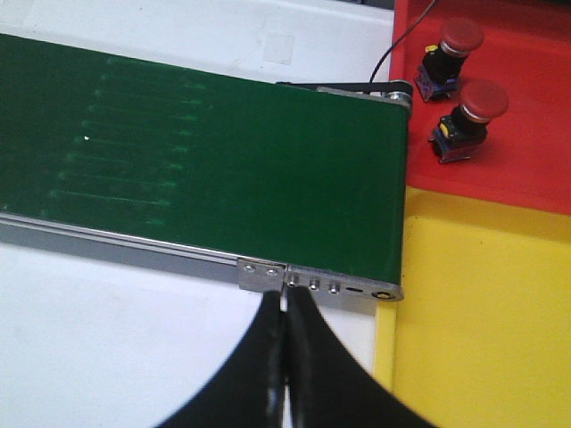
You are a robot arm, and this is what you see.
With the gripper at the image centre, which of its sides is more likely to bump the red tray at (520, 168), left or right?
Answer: right
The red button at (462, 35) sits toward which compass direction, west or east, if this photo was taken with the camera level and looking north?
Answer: east
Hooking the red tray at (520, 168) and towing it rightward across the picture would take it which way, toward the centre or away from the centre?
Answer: away from the centre
